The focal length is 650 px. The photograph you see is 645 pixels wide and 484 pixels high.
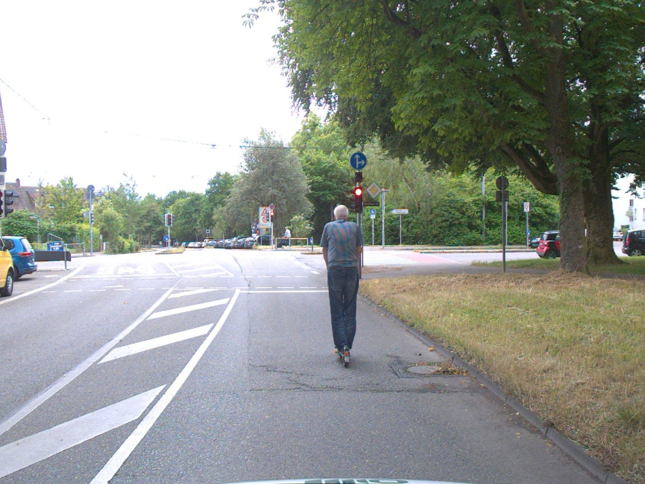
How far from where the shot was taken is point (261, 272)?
2683cm

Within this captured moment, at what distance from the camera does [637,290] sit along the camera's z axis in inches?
462

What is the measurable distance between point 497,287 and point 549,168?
1270 centimetres

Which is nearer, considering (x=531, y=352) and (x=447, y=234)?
(x=531, y=352)

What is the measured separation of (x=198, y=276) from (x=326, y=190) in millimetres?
47556

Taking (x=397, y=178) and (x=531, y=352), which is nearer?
(x=531, y=352)

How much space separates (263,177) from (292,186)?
306 centimetres

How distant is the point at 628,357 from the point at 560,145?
9841mm

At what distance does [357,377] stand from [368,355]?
49.0 inches

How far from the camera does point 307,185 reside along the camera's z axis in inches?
2562

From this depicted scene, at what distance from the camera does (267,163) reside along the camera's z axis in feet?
203

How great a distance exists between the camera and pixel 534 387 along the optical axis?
5957 millimetres

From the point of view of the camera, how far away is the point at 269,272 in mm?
26941

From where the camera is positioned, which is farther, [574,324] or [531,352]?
[574,324]

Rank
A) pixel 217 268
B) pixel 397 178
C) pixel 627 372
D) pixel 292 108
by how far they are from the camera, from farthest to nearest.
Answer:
1. pixel 397 178
2. pixel 217 268
3. pixel 292 108
4. pixel 627 372

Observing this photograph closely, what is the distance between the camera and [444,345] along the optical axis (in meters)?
8.91

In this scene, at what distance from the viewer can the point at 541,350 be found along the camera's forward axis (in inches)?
283

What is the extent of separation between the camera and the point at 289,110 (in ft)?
88.3

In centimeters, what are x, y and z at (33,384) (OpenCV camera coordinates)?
(-305, 144, 688)

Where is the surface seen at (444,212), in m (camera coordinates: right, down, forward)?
(9.92, -2.28, 53.14)

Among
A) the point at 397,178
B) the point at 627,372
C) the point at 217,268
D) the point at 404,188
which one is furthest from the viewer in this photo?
the point at 404,188

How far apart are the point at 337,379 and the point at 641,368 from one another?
304cm

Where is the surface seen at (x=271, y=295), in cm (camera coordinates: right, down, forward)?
(-138, 136, 1758)
